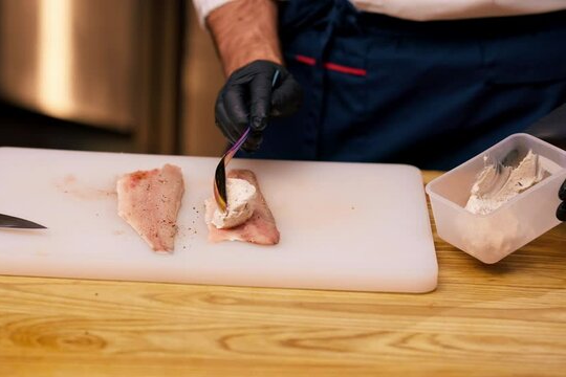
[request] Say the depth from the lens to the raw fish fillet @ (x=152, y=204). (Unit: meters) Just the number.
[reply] 1.54
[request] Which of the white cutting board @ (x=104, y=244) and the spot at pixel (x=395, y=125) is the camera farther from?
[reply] spot at pixel (x=395, y=125)
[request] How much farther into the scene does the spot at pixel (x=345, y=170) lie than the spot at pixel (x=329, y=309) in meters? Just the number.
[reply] 0.22
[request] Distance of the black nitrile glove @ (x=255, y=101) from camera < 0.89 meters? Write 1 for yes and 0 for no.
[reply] 0
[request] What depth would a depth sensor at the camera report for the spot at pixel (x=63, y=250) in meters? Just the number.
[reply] 1.48
